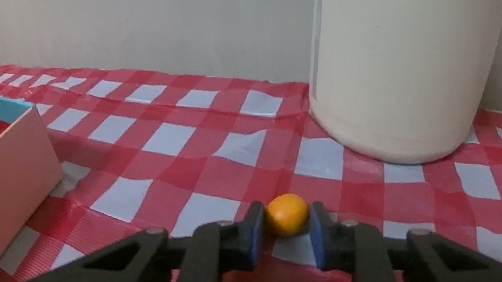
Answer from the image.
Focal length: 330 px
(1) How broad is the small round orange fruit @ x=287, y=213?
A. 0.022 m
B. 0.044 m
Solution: A
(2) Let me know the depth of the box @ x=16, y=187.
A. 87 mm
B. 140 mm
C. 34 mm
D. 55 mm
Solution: B
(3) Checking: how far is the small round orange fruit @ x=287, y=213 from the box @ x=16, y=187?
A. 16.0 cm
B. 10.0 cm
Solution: A
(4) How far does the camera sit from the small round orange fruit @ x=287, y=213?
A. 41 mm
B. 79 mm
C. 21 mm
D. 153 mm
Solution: D
